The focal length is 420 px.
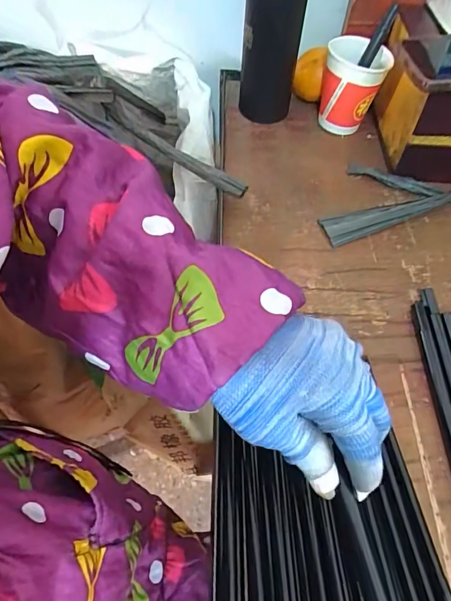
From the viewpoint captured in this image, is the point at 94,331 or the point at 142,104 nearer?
the point at 94,331

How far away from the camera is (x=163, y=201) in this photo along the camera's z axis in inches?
9.19

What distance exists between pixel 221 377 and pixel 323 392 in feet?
0.155

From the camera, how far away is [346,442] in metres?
0.198

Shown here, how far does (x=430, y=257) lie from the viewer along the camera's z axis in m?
0.421

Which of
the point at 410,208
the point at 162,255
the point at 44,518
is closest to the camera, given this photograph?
the point at 162,255

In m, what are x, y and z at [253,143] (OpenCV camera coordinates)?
(0.035, -0.191, 0.511)

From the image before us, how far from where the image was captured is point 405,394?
1.098ft

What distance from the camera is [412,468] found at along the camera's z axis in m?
0.304

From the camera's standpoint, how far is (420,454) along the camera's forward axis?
0.310 metres

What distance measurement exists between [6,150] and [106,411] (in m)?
0.613

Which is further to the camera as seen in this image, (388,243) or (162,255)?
(388,243)

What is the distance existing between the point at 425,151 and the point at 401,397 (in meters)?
0.276

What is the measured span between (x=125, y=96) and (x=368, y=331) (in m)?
0.411

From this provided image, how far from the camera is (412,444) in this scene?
0.315 m

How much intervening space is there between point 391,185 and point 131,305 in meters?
0.371

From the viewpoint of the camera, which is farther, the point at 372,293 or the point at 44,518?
the point at 372,293

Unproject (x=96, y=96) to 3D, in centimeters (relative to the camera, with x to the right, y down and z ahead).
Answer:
(-15.1, -23.9, 50.1)

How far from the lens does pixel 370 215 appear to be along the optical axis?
439 millimetres

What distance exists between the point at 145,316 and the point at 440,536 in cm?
25.1

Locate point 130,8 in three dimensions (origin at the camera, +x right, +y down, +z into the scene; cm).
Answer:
(-14.6, -44.9, 65.7)

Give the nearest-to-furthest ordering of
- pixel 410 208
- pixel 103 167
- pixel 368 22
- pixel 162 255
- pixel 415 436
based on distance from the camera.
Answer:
pixel 162 255 → pixel 103 167 → pixel 415 436 → pixel 410 208 → pixel 368 22

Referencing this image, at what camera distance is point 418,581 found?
9.93 inches
